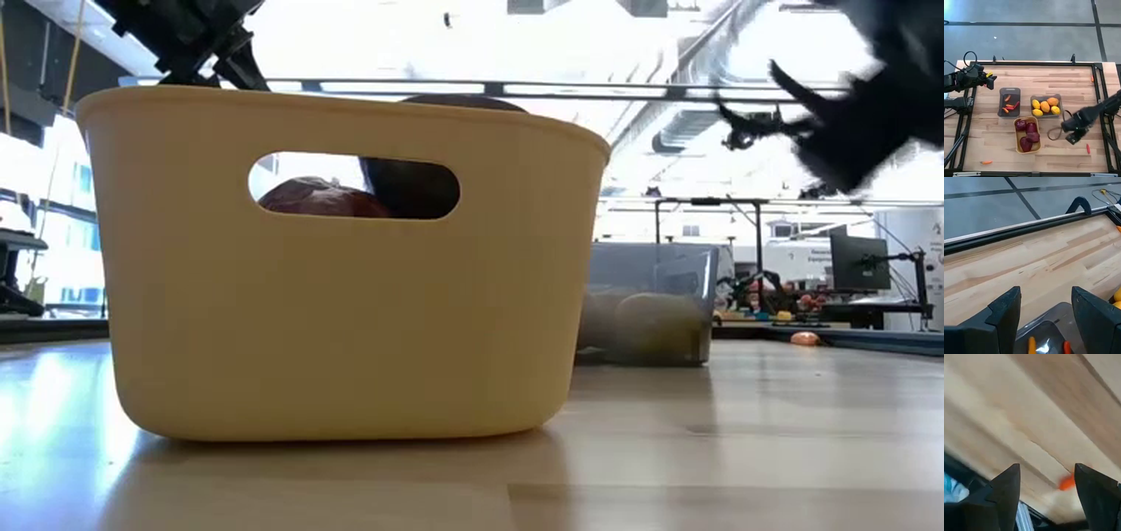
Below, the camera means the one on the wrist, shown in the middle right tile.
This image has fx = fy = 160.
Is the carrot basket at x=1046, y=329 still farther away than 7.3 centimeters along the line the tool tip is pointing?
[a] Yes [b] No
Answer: [a]
